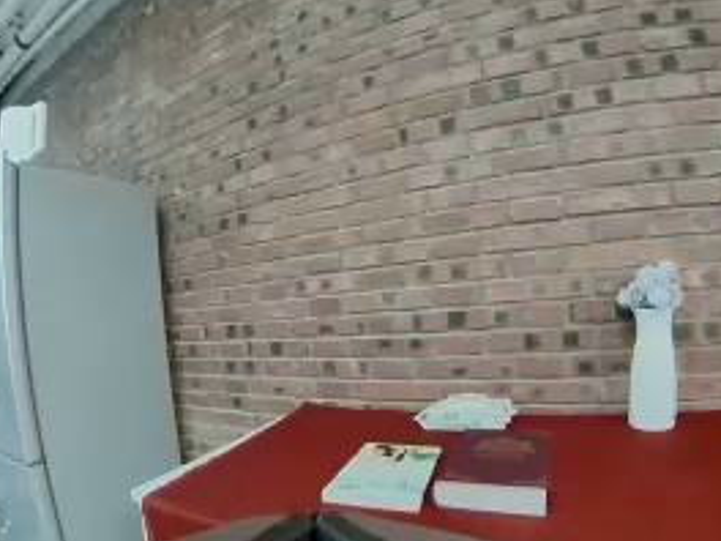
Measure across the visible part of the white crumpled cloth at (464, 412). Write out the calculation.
True span ≈ 19.4 cm
Edges: (421, 412), (514, 412)
Apparent span = 514 − 421 = 93 px
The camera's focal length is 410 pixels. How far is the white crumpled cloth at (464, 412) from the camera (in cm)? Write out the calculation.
Distance = focal length × true span / apparent span = 410 × 19.4 / 93 = 85.5 cm
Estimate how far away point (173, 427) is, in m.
1.387
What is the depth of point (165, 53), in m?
1.400
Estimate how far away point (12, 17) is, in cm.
144.9
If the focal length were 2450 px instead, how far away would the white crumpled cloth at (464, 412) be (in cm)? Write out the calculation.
Distance = focal length × true span / apparent span = 2450 × 19.4 / 93 = 511.1 cm
